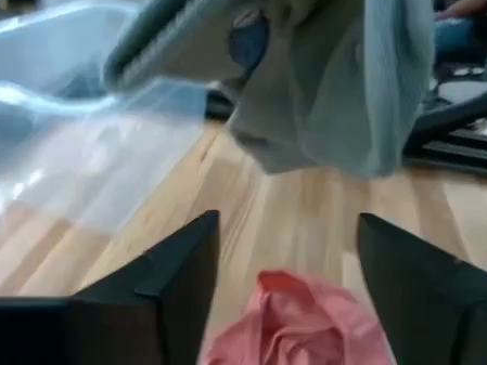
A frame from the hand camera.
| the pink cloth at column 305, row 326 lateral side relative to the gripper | Right |
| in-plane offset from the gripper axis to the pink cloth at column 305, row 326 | 25 millimeters to the right, then 148 millimeters down |
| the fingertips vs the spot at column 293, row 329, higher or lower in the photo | Higher |
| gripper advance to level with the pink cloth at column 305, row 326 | 116 millimeters |
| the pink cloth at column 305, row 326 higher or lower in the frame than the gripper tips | Lower |
